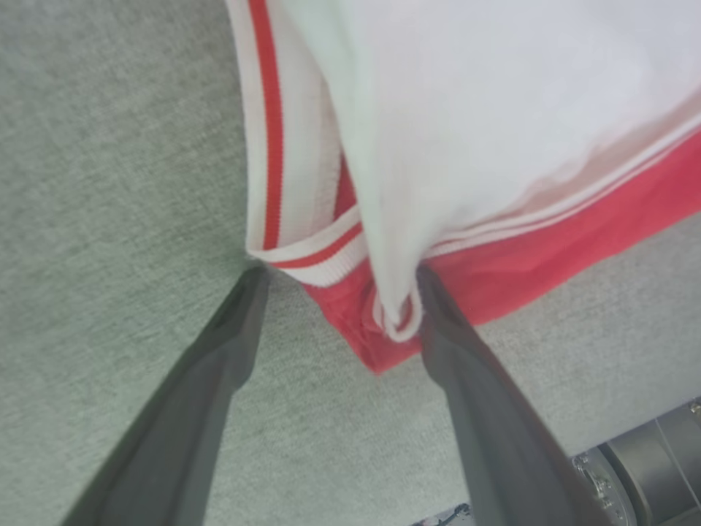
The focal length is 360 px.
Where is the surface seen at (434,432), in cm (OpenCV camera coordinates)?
(3.2, 6.5, 13.7)

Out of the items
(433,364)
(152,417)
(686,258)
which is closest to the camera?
(152,417)

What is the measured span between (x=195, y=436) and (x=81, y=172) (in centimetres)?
6.5

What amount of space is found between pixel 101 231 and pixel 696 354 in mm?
218

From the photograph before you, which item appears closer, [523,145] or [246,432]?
[523,145]

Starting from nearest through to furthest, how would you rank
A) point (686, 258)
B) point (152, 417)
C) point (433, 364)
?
point (152, 417) → point (433, 364) → point (686, 258)

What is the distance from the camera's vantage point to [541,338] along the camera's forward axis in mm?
121

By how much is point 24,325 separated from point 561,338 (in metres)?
0.164

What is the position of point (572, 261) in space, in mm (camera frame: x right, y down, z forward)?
(66, 0, 105)

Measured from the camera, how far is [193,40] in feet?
0.244

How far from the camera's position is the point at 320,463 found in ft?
0.441

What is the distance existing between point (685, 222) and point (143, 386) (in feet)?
0.571

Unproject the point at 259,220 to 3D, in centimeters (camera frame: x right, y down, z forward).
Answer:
(-2.2, -1.1, 8.8)

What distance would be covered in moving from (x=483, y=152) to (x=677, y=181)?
6.1cm

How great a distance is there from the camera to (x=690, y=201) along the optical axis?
0.099 m

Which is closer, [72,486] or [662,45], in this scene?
[662,45]

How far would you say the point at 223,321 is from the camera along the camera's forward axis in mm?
82

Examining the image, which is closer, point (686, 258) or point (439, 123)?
point (439, 123)

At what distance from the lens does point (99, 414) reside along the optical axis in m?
0.110

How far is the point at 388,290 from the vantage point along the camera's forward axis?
0.311 ft

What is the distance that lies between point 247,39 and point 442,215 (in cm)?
5.8

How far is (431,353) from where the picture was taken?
0.272 feet

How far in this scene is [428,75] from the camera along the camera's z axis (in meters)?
0.080
